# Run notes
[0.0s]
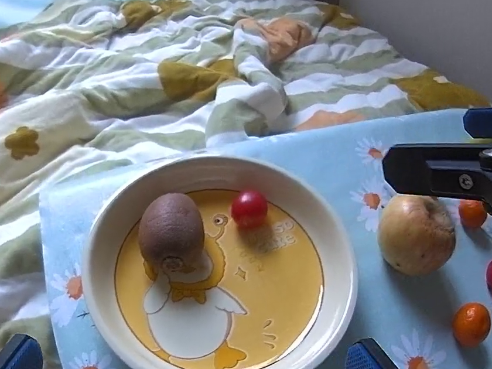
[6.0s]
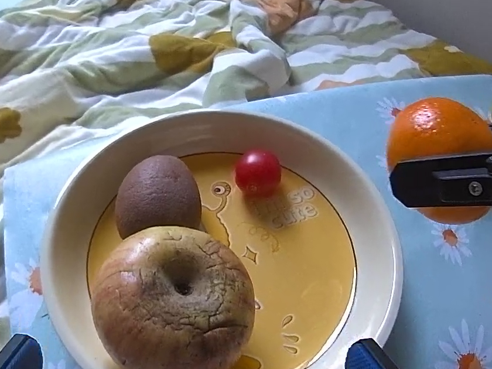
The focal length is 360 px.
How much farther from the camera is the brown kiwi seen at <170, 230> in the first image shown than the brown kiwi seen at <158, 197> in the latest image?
0.064 m
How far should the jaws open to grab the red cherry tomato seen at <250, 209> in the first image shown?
About 0.029 m
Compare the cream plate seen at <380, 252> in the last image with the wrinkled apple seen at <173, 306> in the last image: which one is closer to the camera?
The wrinkled apple
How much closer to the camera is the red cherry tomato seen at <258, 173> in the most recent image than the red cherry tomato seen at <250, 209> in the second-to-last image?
0.066 m
